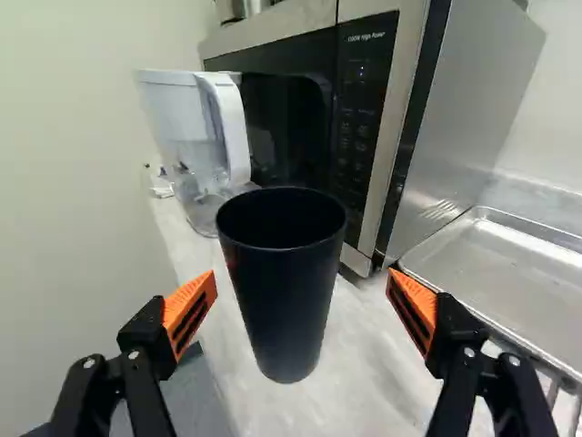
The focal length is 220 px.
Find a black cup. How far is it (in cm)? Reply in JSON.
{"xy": [284, 296], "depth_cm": 13.4}
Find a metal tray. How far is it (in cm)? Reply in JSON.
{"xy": [514, 260], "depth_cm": 35.2}
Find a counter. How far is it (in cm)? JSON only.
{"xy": [358, 396], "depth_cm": 19.9}
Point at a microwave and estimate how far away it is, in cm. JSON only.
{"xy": [372, 127], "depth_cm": 20.2}
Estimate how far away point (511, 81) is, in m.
0.286
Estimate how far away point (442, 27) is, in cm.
15.0
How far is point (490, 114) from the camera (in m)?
0.289
